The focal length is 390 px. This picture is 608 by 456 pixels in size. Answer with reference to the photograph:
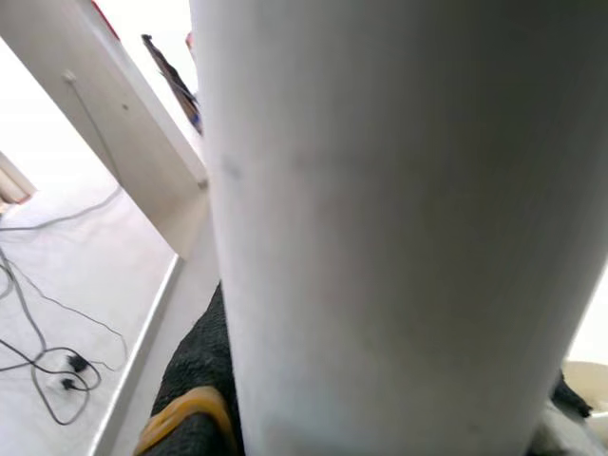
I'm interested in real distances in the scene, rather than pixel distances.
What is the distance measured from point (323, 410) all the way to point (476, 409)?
0.080 feet

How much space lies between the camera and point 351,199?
5.0 centimetres

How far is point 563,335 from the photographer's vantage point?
59 millimetres

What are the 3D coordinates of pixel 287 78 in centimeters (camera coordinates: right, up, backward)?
(-0.2, 1.9, -4.8)

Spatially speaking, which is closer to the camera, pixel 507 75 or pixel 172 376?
pixel 507 75

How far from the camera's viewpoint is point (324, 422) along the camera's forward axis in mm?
64

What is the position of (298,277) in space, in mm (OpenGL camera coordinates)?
(-1, -8, -56)

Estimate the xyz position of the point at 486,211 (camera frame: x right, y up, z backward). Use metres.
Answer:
(0.023, 0.002, -0.049)

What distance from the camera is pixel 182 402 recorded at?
0.205ft

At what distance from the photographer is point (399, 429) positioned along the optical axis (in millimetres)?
63

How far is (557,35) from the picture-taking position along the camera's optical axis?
0.043m

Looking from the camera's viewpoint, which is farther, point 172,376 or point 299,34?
point 172,376

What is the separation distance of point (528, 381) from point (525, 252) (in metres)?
0.024

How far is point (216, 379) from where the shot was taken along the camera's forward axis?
6.8 centimetres

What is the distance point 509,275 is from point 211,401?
50 mm

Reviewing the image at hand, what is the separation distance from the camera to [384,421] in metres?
0.063

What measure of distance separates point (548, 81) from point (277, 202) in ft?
0.120

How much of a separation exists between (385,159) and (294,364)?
0.117 feet

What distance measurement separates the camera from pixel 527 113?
4.6 centimetres

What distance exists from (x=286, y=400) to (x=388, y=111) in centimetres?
4.9
